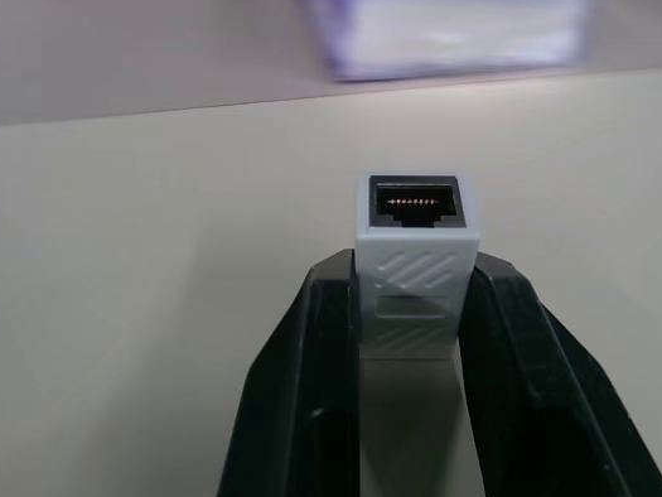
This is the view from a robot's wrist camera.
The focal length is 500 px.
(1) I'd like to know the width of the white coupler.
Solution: about 0.019 m
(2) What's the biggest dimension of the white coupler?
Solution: about 0.035 m
